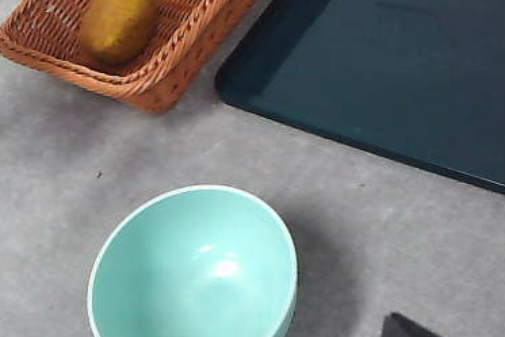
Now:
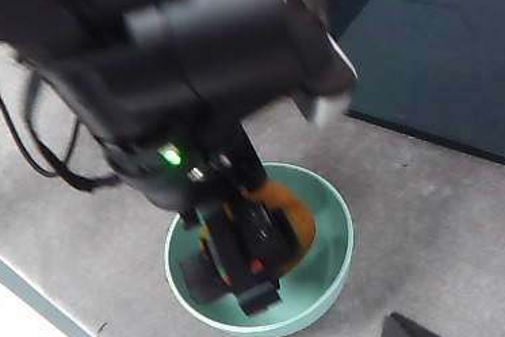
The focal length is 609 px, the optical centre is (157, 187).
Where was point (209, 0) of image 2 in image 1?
moved
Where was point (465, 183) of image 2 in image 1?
[427, 205]
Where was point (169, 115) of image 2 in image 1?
moved
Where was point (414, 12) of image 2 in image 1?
[373, 16]
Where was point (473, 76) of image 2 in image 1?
[436, 85]
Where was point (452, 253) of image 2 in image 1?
[414, 287]
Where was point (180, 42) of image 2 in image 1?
moved
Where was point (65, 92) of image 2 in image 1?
moved
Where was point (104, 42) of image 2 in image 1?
moved
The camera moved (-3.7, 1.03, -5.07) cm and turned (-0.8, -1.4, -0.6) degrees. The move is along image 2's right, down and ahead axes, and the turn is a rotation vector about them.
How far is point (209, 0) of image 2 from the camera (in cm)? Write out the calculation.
In image 1: it moved, so can't triangulate
Depth by eye ≈ 21.0 cm
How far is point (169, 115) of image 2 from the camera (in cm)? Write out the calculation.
In image 1: it moved, so can't triangulate
Depth by eye ≈ 25.4 cm
